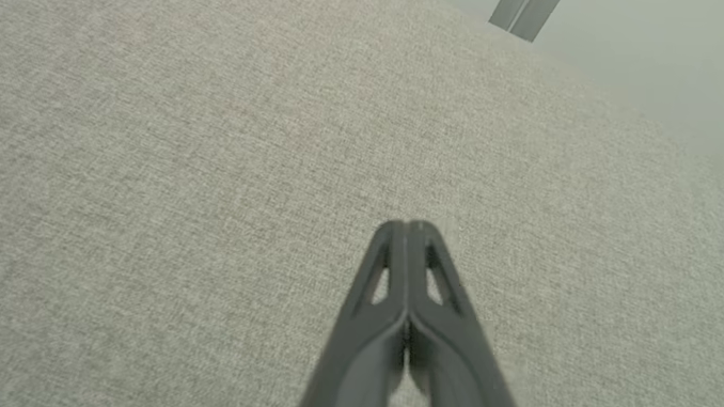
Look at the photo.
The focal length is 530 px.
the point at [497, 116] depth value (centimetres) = 30.1
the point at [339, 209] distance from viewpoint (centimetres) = 21.1
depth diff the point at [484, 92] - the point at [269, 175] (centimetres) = 10.7
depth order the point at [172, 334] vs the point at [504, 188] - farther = point at [504, 188]
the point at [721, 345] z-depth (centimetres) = 23.4
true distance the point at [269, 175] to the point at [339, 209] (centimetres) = 3.1
